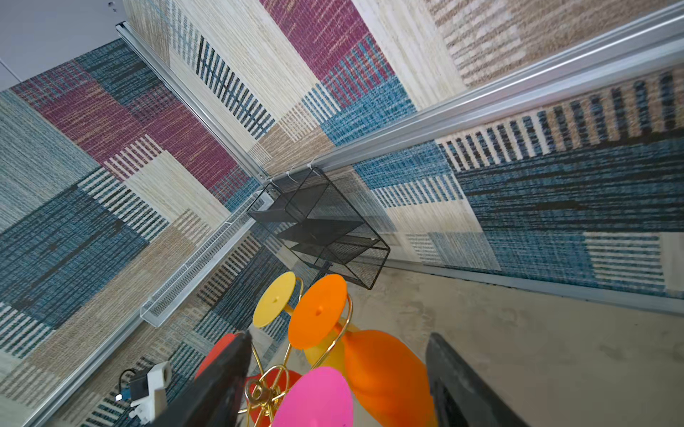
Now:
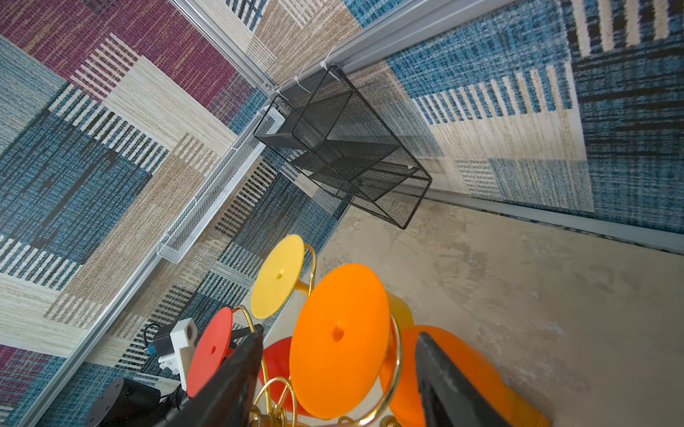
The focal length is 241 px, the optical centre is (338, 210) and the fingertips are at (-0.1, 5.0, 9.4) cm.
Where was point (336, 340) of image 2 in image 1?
[317, 315]
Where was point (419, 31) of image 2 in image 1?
[372, 152]
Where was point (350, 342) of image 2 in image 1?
[325, 316]
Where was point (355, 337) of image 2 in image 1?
[328, 314]
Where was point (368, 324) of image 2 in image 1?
[337, 306]
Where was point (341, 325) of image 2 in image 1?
[320, 308]
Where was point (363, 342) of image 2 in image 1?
[334, 316]
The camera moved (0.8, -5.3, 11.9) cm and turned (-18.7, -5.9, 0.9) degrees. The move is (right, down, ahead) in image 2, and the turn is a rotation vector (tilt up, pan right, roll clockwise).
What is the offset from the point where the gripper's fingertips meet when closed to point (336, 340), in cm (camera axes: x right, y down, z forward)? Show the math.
In image 1: (317, 315)
Lens distortion: small
Without the rotation = (317, 315) rotated by (18.7, 5.9, -0.9) degrees = (344, 230)
Parallax in y = 230 - 340 = -110 px
Pixels from centre = 230 - 210 = 20 px
Depth = (focal length × move down - pixels from centre × move ahead) / parallax = (241 × (-5.3) - 20 × 11.9) / (-110) = (-1277.3 - 238) / (-110) = -1515.3 / (-110) = 13.8 cm
Right of the camera ≈ -0.1 cm
Down from the camera ≈ 7.0 cm
Offset = (right, down, depth) - fingertips = (-0.1, 7.0, 13.8) - (-0.1, 5.0, 9.4) = (0.0, 2.0, 4.4) cm
Between the fingers? no
